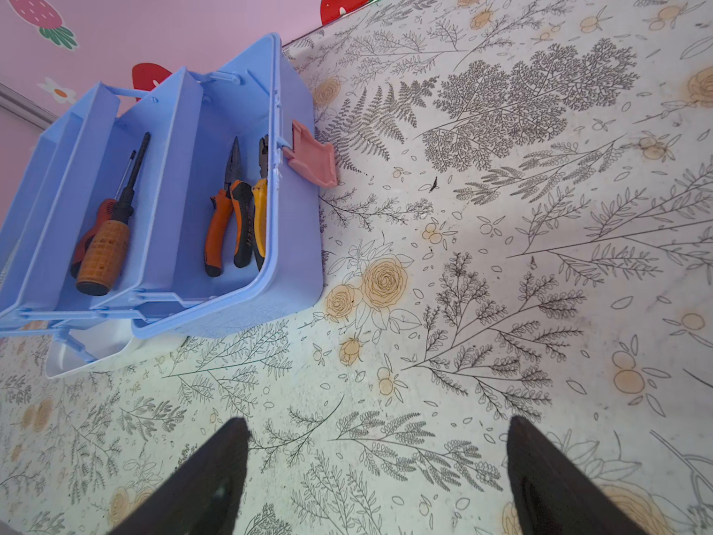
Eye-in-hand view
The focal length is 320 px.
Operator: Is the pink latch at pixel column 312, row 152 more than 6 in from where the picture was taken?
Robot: yes
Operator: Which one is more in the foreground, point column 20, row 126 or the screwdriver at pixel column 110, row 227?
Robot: the screwdriver at pixel column 110, row 227
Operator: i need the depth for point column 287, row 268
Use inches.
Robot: 8.9 in
